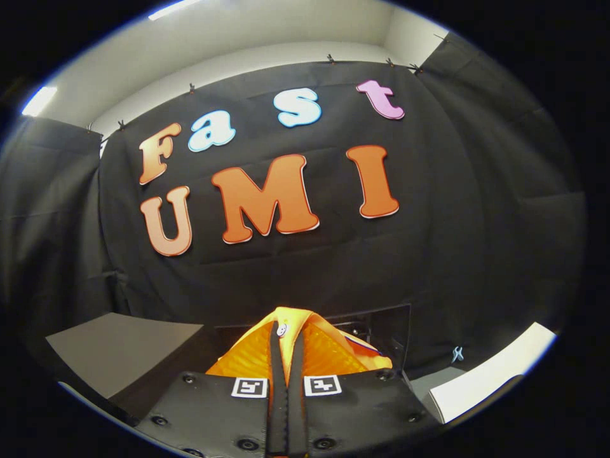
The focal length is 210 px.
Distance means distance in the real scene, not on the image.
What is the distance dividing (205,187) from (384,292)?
2.927 feet

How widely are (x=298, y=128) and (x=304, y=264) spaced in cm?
64.0

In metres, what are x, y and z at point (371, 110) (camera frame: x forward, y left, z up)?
(0.753, -0.322, 0.624)

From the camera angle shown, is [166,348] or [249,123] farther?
[249,123]

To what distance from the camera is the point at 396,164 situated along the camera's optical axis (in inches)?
29.69

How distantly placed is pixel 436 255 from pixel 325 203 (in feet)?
1.828

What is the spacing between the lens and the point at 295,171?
761 millimetres

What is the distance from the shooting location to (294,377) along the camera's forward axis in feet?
0.218

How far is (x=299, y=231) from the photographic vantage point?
0.762 m

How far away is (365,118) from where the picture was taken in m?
0.754

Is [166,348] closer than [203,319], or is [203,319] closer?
[166,348]

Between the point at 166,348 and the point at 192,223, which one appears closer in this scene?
the point at 166,348

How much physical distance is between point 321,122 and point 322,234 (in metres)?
0.544

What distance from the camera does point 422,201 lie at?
2.465 feet

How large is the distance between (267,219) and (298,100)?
0.651 meters

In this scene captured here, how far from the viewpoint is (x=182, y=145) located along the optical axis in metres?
0.777

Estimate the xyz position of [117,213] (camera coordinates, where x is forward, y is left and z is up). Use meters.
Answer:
(0.747, 0.999, 0.105)

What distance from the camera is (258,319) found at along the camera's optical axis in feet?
2.514

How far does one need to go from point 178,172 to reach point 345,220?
0.771m

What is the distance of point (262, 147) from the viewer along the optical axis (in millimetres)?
766

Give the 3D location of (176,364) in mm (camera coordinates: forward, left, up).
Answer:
(215, 211, -267)
